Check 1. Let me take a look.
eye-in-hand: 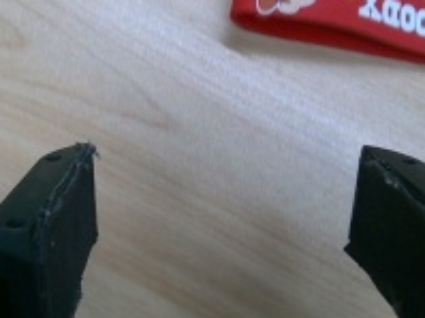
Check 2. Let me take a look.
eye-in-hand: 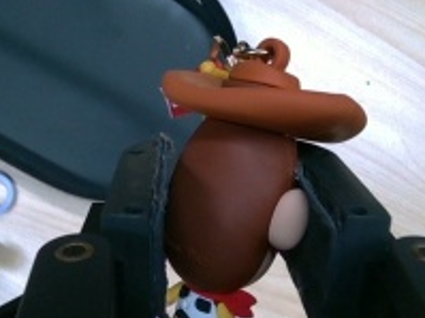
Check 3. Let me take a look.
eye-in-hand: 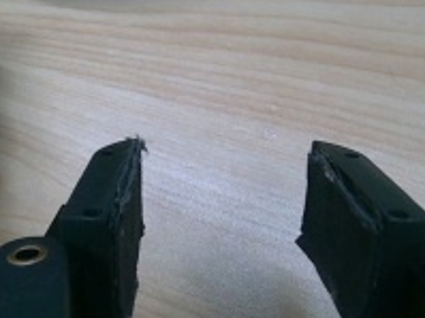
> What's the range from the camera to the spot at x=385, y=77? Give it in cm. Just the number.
15.9
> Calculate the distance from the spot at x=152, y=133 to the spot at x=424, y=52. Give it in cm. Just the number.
9.8
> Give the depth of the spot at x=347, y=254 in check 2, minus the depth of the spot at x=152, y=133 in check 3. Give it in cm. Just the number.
-7.5
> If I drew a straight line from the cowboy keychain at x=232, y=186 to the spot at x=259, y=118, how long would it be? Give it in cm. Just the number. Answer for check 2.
1.4
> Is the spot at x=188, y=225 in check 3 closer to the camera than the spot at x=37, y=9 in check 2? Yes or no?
yes
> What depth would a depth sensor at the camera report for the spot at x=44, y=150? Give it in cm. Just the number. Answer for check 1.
12.4
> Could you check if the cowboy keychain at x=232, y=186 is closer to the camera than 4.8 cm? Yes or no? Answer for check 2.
no
